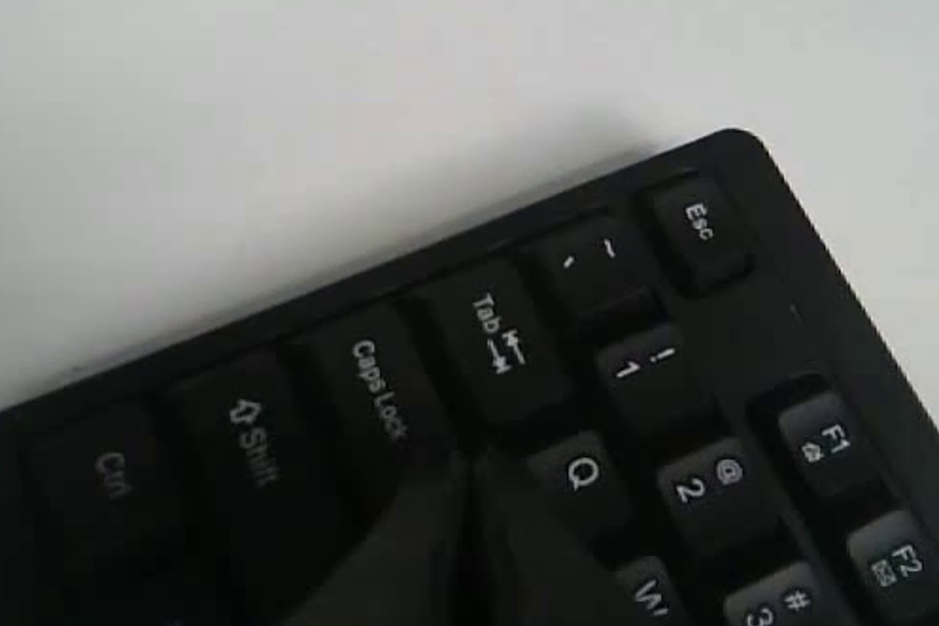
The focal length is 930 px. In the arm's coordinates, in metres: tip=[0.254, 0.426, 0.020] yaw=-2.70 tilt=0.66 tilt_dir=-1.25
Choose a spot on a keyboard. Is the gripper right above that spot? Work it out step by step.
Keyboard: pixel (652, 333)
Spot straight below the gripper: (447, 571)
Error right in the picture ≈ 0.028 m
Error up in the picture ≈ 0.034 m
Picture right, in the arm's axes = (cos(yaw), sin(yaw)) = (cos(-2.70), sin(-2.70)) = (-0.904, -0.427)
Picture up, in the arm's axes = (-sin(yaw), cos(yaw)) = (0.427, -0.904)
Move = error right × picture right + error up × picture up = 0.028 × (-0.904, -0.427) + 0.034 × (0.427, -0.904) = (-0.011, -0.043) m
Goal = tip + move = (0.254, 0.426) + (-0.011, -0.043) = (0.243, 0.383) m
Distance to move = √((-0.011)² + (-0.043)²) = 0.044 m
Lined up (within 0.02 m)? 0.044 ≥ 0.02, so no
